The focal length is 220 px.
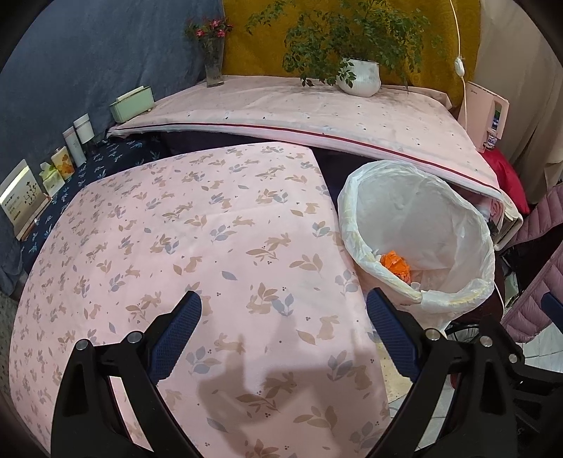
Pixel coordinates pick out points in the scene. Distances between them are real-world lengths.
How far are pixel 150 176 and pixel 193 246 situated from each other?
24.3 cm

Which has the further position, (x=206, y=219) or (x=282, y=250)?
(x=206, y=219)

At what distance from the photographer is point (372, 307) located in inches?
4.03

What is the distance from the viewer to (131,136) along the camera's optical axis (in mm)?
687

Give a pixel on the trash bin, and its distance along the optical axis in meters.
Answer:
(419, 233), 0.369 meters

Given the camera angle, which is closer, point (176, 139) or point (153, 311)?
point (153, 311)

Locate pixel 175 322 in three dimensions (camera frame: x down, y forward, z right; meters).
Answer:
(0.041, 0.079, -0.046)

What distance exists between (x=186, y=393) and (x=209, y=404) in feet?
0.08

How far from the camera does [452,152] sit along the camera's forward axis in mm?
345

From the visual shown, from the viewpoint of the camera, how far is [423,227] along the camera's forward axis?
14.03 inches

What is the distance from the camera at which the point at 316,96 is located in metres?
0.59

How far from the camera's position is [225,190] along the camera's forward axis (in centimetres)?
32.8

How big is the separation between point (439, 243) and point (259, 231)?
33.6 cm

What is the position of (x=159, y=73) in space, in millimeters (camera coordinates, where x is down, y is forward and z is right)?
(-807, 775, -639)

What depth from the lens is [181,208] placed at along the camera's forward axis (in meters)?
0.31

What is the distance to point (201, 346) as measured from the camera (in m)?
0.17

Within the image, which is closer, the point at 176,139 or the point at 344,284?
the point at 344,284

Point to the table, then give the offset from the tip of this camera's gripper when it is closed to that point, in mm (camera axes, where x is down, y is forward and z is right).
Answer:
[197,226], offset (-38, 146, -114)

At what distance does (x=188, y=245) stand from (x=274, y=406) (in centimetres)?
20.7
